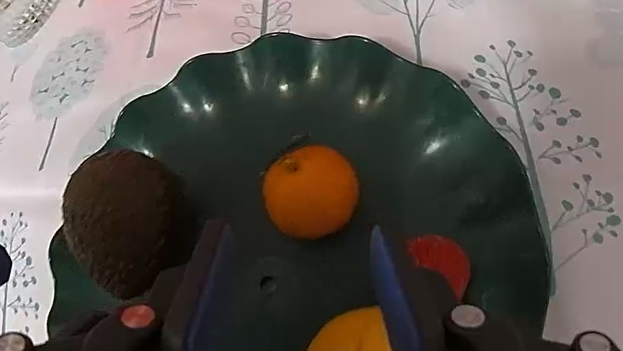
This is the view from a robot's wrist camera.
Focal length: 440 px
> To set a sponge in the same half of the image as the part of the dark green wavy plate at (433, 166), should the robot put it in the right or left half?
right
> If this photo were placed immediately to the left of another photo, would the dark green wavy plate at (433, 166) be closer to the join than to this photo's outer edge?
yes
